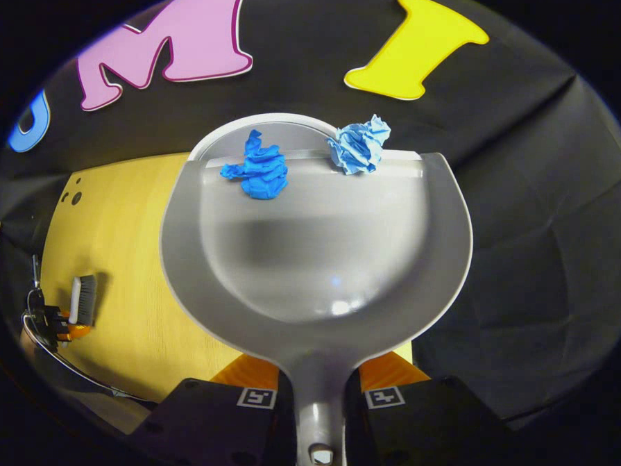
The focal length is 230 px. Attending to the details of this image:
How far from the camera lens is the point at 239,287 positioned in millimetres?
140

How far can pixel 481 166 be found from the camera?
0.427 metres

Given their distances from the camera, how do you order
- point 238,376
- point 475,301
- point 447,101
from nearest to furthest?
1. point 238,376
2. point 447,101
3. point 475,301

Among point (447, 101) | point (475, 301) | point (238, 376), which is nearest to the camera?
point (238, 376)

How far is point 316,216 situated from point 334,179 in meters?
0.034

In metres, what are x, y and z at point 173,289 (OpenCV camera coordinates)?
(-0.079, 0.036, 0.107)

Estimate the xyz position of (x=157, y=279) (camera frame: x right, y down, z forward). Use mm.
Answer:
(-308, 104, 361)

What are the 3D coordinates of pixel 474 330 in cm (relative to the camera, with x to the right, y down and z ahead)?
(50.6, 34.0, 48.0)

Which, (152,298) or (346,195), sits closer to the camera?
(346,195)

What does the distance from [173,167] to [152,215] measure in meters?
0.154

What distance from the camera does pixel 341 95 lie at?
331 mm

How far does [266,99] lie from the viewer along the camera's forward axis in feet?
1.119

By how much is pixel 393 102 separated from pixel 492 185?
34.8 cm

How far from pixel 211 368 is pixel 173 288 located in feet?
1.170

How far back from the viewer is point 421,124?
388 mm

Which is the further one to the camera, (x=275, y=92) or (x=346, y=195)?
(x=275, y=92)

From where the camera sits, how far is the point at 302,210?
0.153 meters

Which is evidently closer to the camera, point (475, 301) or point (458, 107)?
point (458, 107)

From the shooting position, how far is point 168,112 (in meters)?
0.327

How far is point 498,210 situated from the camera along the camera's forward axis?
42.0 centimetres

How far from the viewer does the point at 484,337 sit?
17.53 inches

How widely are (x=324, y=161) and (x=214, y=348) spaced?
0.411 metres

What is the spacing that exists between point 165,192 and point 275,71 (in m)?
0.381
